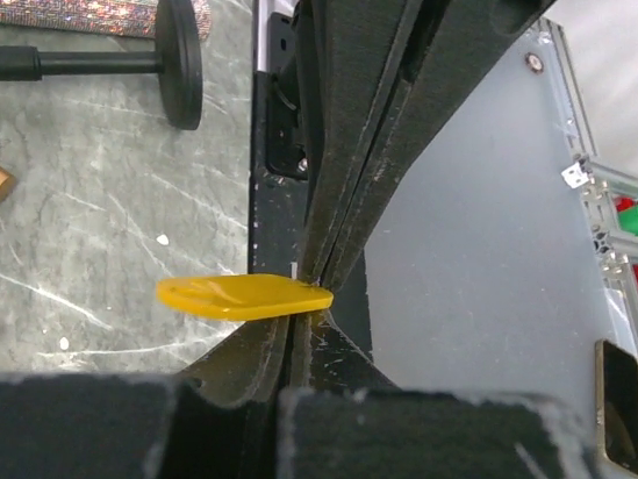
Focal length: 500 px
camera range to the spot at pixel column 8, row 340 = 0.334m
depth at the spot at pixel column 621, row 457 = 0.558m
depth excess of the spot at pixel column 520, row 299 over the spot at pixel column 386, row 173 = 0.473m
